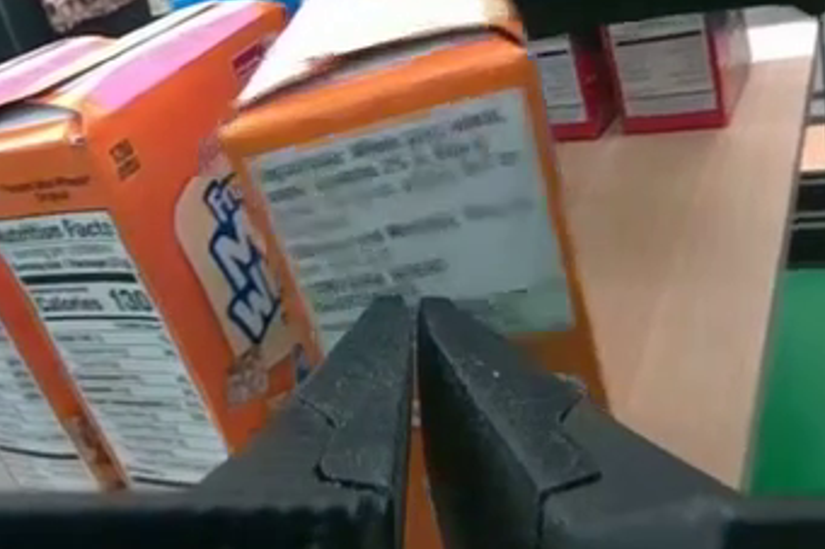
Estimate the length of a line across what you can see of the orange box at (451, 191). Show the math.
Actual span ≈ 4.0 cm
Opposite edges: (266, 231), (555, 170)
Span in the image = √((555 − 266)² + (231 − 170)²) = 295 px
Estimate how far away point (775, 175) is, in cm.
27.5
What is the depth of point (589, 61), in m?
0.334
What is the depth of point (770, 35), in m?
0.381
